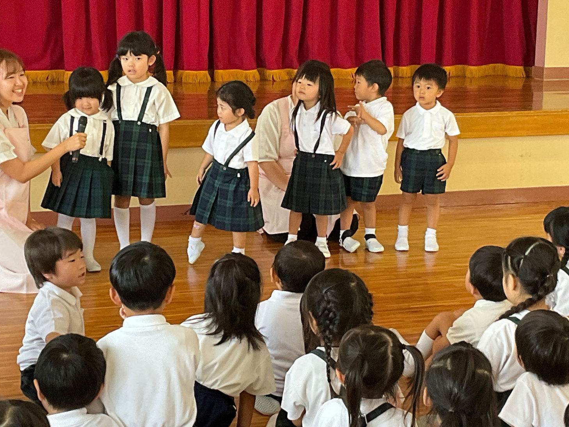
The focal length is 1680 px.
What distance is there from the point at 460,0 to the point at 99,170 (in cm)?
644

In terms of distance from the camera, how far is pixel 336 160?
22.6 ft

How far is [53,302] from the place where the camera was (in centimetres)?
416

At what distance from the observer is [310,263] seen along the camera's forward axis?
14.2 ft

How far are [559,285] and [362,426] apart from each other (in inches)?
70.3

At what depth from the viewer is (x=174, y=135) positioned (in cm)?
771

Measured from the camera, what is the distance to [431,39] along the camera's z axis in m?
12.2

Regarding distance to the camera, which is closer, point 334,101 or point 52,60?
point 334,101

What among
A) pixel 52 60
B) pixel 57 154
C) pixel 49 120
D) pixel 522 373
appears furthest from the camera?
pixel 52 60

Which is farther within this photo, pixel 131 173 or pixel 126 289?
pixel 131 173

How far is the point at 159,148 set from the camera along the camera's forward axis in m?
6.74

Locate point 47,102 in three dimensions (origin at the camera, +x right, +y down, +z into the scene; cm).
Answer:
(-128, -60, 908)

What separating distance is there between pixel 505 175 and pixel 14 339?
4.09m

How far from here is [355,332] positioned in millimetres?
3127

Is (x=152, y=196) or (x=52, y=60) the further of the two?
(x=52, y=60)

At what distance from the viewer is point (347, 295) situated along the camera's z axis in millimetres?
3693

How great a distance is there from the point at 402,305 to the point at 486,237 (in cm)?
173

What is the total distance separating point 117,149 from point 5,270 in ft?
2.47

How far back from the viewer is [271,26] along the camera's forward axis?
11422 millimetres

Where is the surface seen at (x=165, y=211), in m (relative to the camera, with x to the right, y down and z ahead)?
(-0.57, -0.01, 8.02)

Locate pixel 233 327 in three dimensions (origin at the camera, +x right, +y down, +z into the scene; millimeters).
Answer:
(-121, 269, 3961)

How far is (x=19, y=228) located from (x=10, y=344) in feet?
3.60

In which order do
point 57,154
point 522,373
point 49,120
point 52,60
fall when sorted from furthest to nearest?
point 52,60
point 49,120
point 57,154
point 522,373
